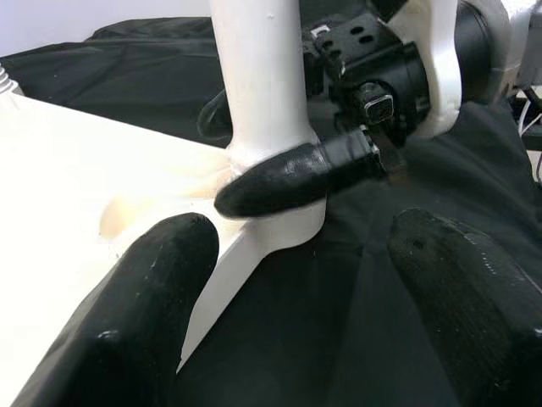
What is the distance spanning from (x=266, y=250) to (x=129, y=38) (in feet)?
1.48

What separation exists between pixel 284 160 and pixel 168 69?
336 mm

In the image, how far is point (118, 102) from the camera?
36.4 centimetres

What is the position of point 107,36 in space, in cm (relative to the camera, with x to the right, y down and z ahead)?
(-25.1, -25.0, 51.6)

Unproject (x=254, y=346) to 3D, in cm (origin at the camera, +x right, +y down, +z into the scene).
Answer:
(-0.9, 6.9, 16.3)

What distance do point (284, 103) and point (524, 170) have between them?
194 mm

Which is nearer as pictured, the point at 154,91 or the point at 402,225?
the point at 402,225

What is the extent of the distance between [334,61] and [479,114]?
195 millimetres

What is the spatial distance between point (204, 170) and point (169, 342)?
156 mm

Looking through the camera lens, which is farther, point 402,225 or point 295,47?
point 295,47

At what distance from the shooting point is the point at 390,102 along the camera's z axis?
0.13m

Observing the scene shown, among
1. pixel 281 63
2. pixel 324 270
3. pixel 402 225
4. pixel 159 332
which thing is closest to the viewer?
pixel 159 332

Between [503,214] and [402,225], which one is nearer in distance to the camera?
[402,225]

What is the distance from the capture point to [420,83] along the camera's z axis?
0.14 metres

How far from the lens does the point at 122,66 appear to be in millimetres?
426

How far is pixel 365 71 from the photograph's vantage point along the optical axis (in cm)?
13.9

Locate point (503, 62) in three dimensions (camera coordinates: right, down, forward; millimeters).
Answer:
(94, -57, 140)

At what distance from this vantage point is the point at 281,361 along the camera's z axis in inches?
6.14

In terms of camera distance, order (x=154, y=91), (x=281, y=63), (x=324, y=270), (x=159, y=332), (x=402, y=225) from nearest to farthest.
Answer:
(x=159, y=332), (x=402, y=225), (x=281, y=63), (x=324, y=270), (x=154, y=91)

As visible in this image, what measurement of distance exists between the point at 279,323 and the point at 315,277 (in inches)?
1.25

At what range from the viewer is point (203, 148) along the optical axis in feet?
0.68

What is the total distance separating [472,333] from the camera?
63mm

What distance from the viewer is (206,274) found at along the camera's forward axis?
90 millimetres
